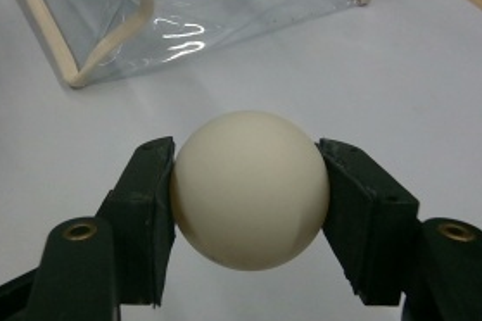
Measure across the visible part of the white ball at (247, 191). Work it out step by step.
Actual size: about 3.2 cm
Endpoints: (171, 191), (327, 191)
Size in the image = 327 - 171 = 156 px
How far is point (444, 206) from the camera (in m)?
0.209
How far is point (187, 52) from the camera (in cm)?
25.8
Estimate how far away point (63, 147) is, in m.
0.208
